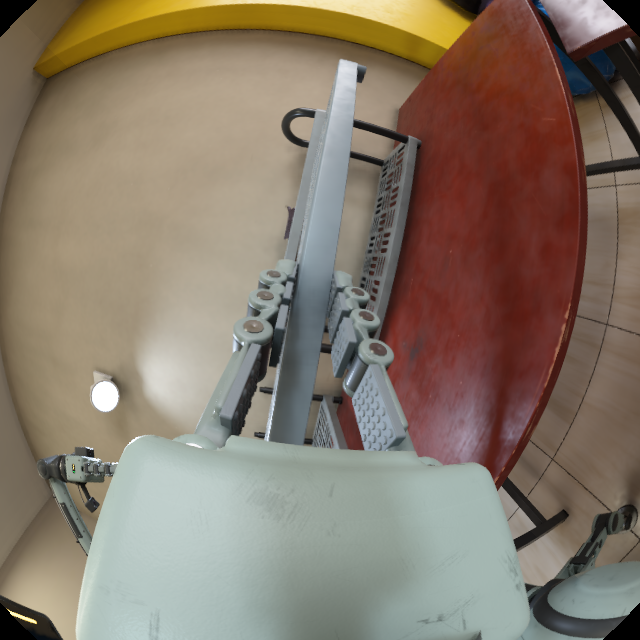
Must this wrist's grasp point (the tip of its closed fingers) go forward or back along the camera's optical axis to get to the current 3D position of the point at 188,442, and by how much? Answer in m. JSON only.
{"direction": "back", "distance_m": 0.099}

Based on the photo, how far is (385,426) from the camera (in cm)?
7.4

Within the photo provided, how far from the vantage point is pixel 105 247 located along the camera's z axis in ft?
2.05

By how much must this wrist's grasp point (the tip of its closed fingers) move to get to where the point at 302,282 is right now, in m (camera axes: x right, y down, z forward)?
(-0.006, -0.008, 0.003)

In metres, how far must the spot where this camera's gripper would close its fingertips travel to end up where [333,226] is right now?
0.05

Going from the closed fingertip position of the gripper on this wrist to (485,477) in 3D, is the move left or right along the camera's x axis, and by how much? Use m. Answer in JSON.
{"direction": "right", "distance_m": 0.043}

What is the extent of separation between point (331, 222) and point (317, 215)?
1.0cm

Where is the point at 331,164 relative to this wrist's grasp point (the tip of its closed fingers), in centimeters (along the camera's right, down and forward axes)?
(1.3, -9.9, 1.6)

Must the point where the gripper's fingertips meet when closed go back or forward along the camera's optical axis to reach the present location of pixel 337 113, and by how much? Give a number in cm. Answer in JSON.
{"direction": "forward", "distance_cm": 2.3}

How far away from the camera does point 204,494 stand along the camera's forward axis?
0.03 m

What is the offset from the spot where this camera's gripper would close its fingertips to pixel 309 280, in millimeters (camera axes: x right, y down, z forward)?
(-1, -9, 4)

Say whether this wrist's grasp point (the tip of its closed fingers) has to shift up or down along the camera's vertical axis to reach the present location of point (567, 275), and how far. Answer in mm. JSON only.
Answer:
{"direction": "up", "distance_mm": 24}

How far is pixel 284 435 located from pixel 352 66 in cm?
36.0

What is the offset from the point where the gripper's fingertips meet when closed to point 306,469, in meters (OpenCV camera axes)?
(0.002, 0.042, -0.108)

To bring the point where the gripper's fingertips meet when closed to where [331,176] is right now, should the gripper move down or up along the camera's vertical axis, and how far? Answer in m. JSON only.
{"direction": "up", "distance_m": 0.088}

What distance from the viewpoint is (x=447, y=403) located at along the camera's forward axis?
29.8 cm

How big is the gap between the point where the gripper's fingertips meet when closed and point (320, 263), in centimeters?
2.2

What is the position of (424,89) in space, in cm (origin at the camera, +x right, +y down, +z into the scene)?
(27.3, -60.3, 44.0)

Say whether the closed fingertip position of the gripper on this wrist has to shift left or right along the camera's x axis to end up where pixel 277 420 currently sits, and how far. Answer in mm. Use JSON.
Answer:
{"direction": "left", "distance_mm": 20}
